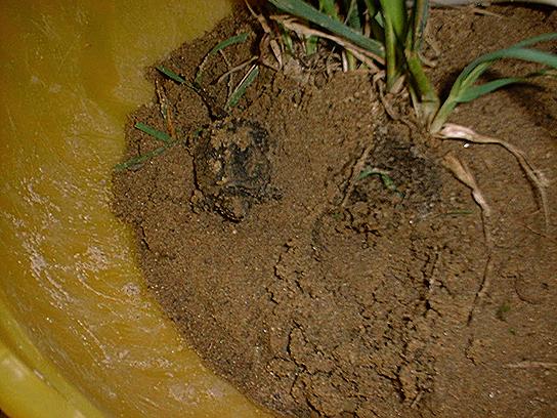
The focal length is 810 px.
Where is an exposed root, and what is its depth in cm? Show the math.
Position in the image: (484, 220)
Edges: (456, 157), (472, 319)
Apparent size = sqrt((472 - 456)^2 + (319 - 157)^2) = 163 px
Real size: about 5.9 cm
Distance = focal length * real size / apparent size = 810 * 5.9 / 163 = 29.3 cm
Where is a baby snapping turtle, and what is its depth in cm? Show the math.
Position in the image: (231, 168)
Edges: (224, 217), (239, 120)
Apparent size = sqrt((239 - 224)^2 + (217 - 120)^2) = 98 px
Real size: about 3.9 cm
Distance = focal length * real size / apparent size = 810 * 3.9 / 98 = 32.2 cm
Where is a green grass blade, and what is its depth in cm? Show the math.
Position in the image: (515, 54)
Edges: (462, 71), (556, 39)
Apparent size = sqrt((556 - 462)^2 + (71 - 39)^2) = 99 px
Real size: about 3.2 cm
Distance = focal length * real size / apparent size = 810 * 3.2 / 99 = 26.2 cm
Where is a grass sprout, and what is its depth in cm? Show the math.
Position in the image: (151, 154)
Edges: (116, 170), (165, 132)
Apparent size = sqrt((165 - 116)^2 + (170 - 132)^2) = 62 px
Real size: about 2.7 cm
Distance = focal length * real size / apparent size = 810 * 2.7 / 62 = 35.3 cm
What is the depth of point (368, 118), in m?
0.31
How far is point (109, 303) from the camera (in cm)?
33.9
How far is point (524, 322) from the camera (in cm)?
30.0
